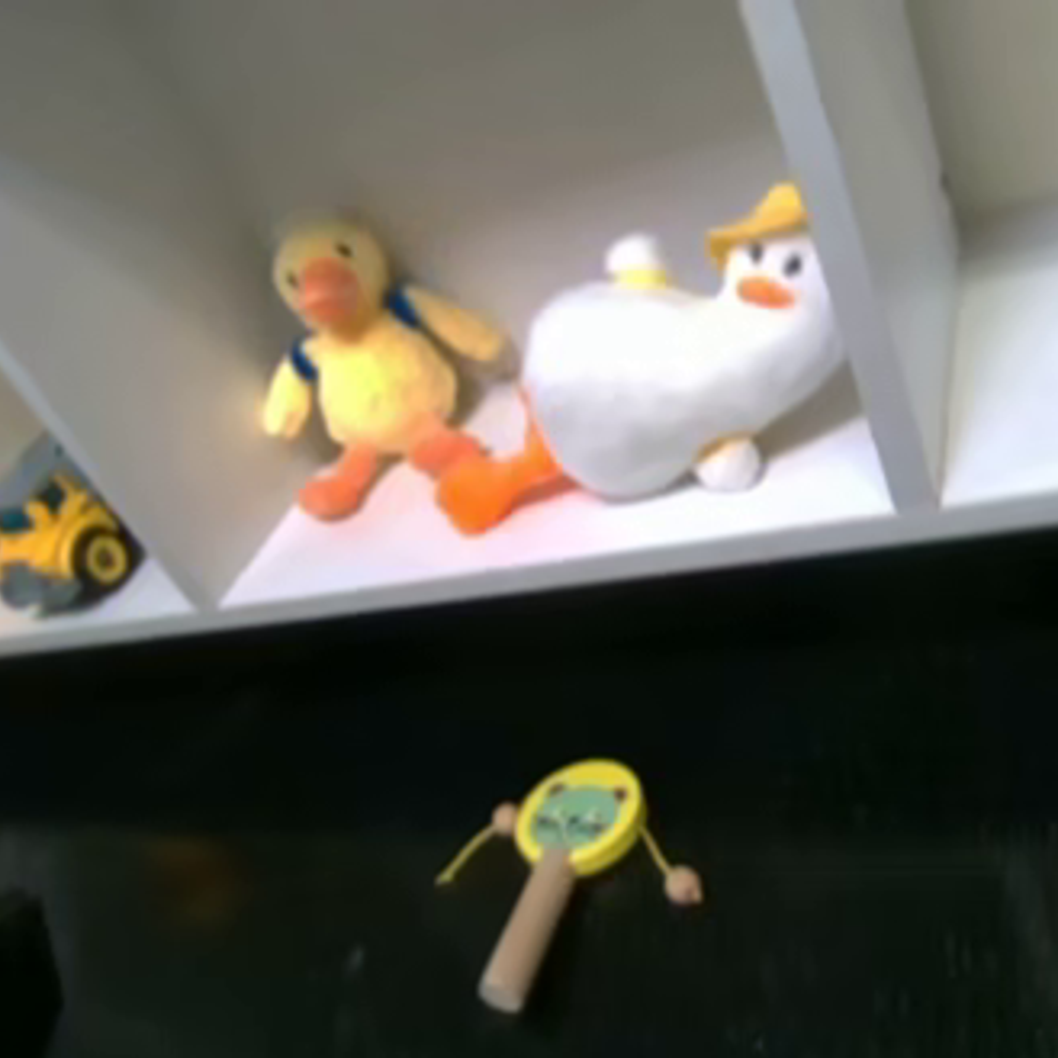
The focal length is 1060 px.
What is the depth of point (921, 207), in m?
0.372
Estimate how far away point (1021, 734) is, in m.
0.352
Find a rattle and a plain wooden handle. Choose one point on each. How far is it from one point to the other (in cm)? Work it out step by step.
Rattle: pixel (574, 824), depth ≈ 39.2 cm
Plain wooden handle: pixel (532, 927), depth ≈ 35.9 cm
Difference in the image plane ≈ 3.1 cm
Depth difference = 39.2 - 35.9 = 3.3 cm
Total distance = √(difference in the image plane² + depth difference²) = √(3.1² + 3.3²) = 4.5 cm
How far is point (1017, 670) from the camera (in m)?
0.372
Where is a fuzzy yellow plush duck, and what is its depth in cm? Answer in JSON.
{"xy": [381, 371], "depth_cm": 47.7}
